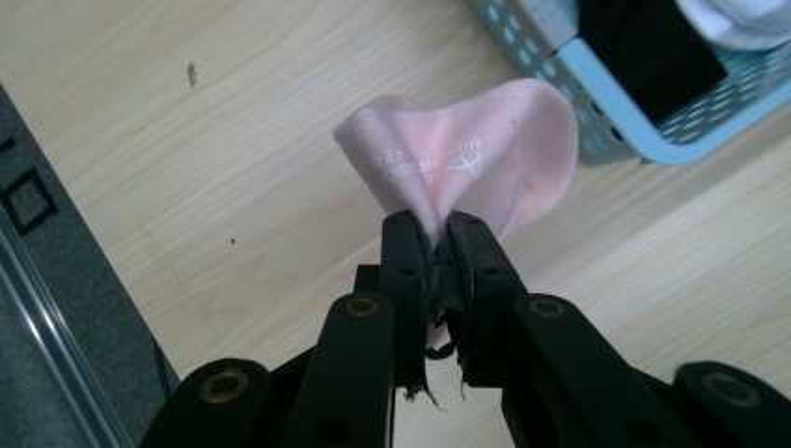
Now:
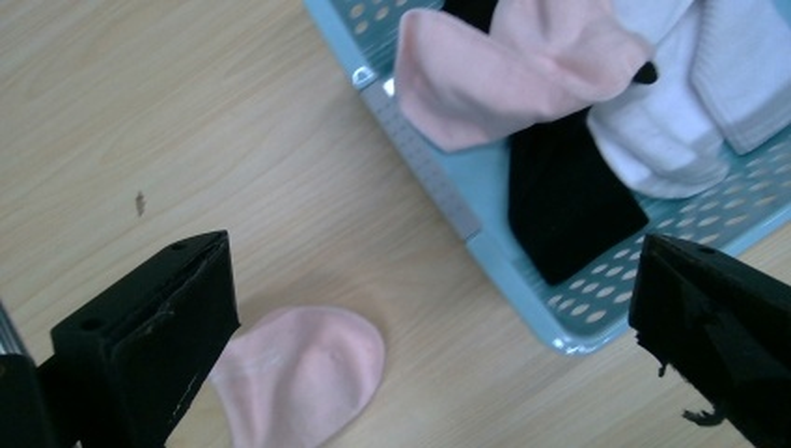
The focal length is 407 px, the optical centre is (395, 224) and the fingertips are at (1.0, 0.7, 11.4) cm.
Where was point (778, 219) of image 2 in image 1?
out of view
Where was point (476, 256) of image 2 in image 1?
[570, 65]
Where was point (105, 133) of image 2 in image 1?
[153, 2]
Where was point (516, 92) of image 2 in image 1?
out of view
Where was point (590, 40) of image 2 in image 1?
out of view
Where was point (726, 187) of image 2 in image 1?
out of view
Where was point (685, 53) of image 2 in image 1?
out of view
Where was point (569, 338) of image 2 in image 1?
[671, 146]
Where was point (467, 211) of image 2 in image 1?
[559, 17]
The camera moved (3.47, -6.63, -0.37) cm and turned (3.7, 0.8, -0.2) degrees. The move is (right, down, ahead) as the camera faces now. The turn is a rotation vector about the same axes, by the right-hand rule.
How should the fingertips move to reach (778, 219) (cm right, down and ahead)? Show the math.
In image 1: out of view, so can't triangulate
Depth by eye ≈ 16.3 cm
Right of the camera ≈ 15.5 cm
Down from the camera ≈ -0.2 cm
From the fingertips = (right, down, depth) - fingertips = (15.5, -0.2, 16.3) - (1.0, 0.7, 11.4) = (14.5, -0.9, 4.9) cm
Would the fingertips close on that exact spot? no
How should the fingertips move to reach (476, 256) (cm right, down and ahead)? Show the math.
In image 1: (570, 65)
Lens distortion: small
With the camera's turn undone = (570, 65) rotated by (-3.7, -0.8, 0.2) degrees = (560, 96)
Shift in y = 96 - 256 = -160 px
Pixels from centre = 96 - 224 = -128 px
Depth = (focal length * move down - pixels from centre * move ahead) / shift = (407 * (-6.63) - (-128) * (-0.37)) / (-160) = (-2698.41 - 47.36) / (-160) = -2745.77 / (-160) = 17.2 cm
Right of the camera = (x - centre x) * depth / focal length = (476 - 395) * 17.2 / 407 = 3.4 cm
Down from the camera = (y - centre y) * depth / focal length = (256 - 224) * 17.2 / 407 = 1.4 cm
From the fingertips = (right, down, depth) - fingertips = (3.4, 1.4, 17.2) - (1.0, 0.7, 11.4) = (2.4, 0.7, 5.8) cm
Would the fingertips close on that exact spot? no
